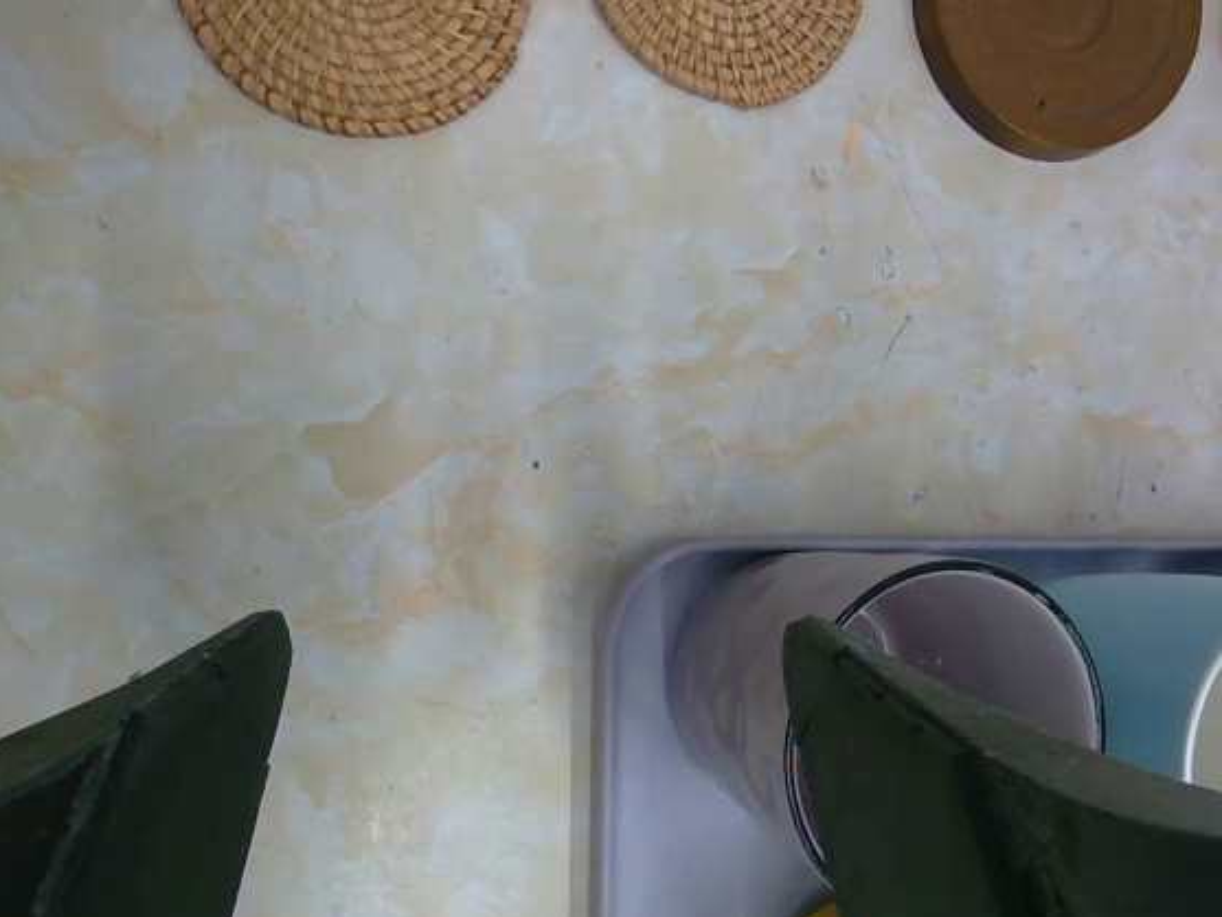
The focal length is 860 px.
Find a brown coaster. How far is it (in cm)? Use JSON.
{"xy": [347, 66], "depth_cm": 25.3}
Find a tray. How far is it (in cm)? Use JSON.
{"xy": [703, 889], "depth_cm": 28.5}
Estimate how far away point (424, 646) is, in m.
0.267
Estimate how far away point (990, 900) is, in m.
0.081
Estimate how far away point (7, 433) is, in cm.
24.2
